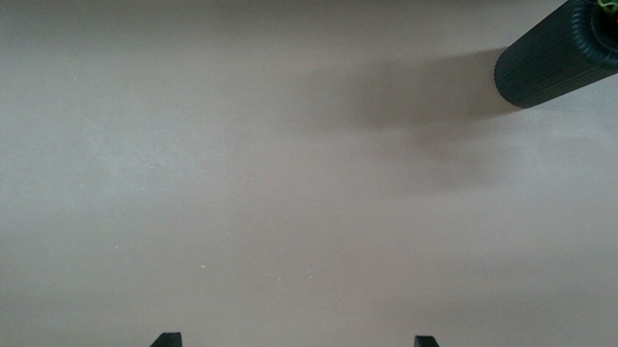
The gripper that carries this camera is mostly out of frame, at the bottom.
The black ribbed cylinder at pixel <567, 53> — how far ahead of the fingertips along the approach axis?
Roughly 26.9 centimetres ahead of the tips.
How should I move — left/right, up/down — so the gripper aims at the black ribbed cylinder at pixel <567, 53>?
26.7 centimetres to the right and 18.8 centimetres up.
